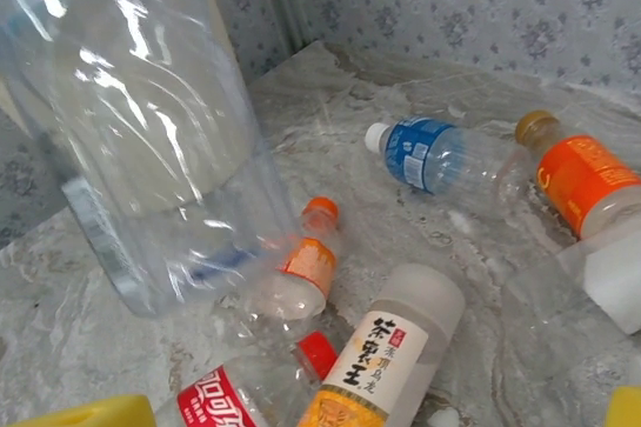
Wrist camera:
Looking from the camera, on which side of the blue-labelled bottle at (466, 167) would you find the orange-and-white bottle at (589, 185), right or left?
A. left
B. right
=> B.
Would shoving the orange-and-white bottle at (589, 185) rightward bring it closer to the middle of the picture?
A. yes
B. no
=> B.
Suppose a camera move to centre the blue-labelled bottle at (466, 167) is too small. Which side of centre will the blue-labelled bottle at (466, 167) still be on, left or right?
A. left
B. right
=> B.
